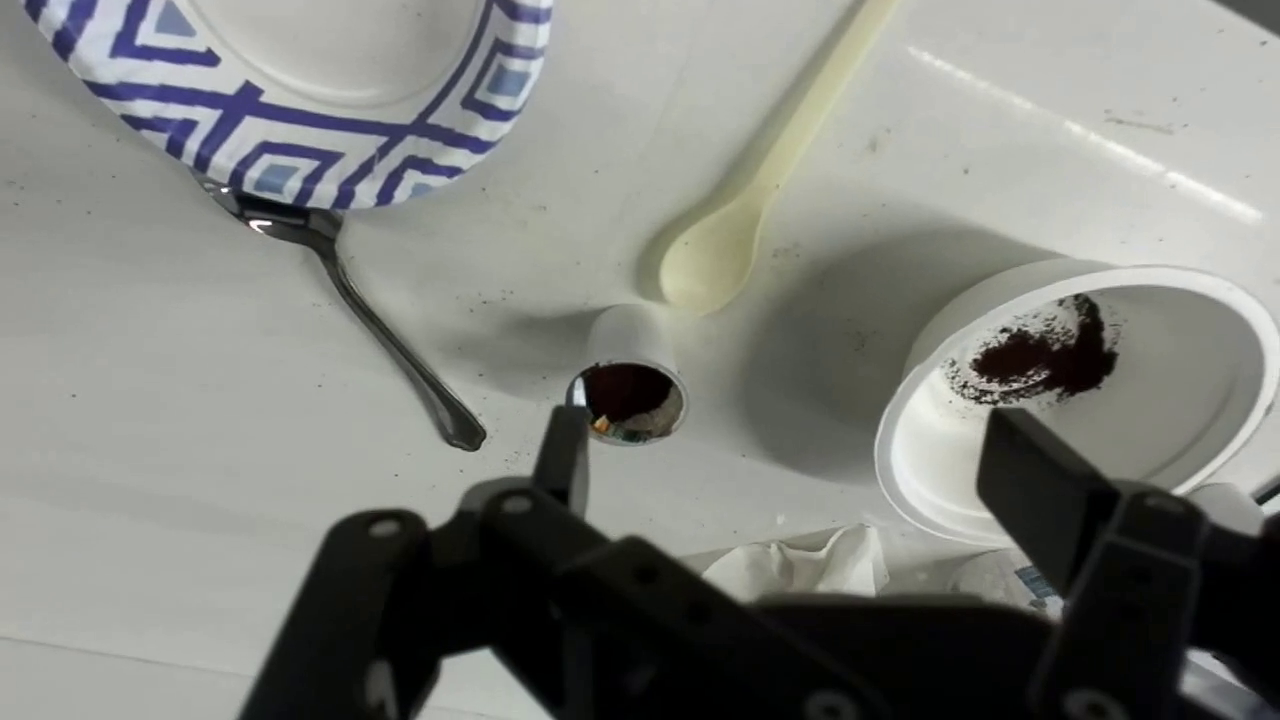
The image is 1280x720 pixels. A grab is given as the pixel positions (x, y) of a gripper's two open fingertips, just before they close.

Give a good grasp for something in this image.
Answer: [[550, 361], [709, 360]]

